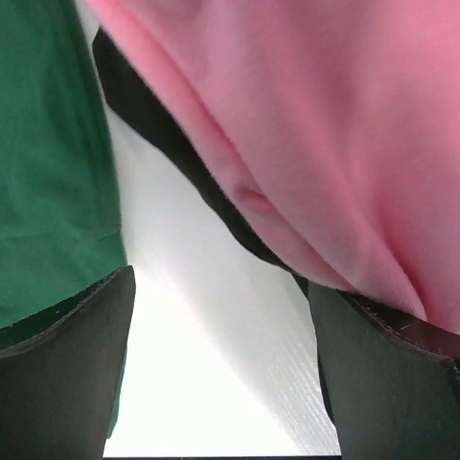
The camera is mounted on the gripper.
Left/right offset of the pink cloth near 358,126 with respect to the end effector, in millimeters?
Right by 43mm.
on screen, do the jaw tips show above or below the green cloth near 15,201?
Below.
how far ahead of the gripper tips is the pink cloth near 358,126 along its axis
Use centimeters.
1.4cm.
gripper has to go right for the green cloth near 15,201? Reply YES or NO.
NO.
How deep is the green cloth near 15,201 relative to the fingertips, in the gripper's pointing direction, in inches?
2.4in.
